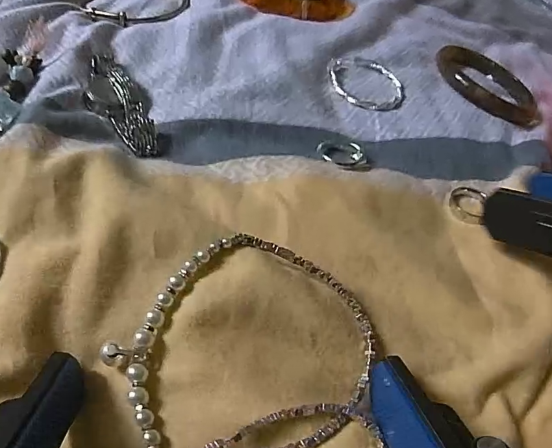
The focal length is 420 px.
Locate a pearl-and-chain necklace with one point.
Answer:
(259,389)

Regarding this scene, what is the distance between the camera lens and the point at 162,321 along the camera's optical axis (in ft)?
0.353

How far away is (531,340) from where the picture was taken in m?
0.120

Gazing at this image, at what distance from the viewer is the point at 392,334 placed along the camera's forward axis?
11.9 cm

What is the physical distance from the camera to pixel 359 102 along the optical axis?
0.197 m

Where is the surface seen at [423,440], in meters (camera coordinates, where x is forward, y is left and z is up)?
(0.075, -0.032, -0.044)

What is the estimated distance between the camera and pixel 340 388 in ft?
0.343

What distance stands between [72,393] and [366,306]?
85 millimetres

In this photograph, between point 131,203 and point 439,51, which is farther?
point 439,51

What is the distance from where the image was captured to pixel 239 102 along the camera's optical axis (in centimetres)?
17.9

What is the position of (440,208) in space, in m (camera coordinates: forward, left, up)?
(0.162, -0.066, 0.007)

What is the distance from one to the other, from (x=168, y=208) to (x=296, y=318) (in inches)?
2.03

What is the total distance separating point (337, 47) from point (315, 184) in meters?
0.114

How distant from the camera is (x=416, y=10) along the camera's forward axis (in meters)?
0.299

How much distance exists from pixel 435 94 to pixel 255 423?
193 mm

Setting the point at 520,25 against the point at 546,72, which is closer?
the point at 546,72

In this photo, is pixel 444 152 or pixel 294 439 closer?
pixel 294 439

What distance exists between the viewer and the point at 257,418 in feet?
0.317
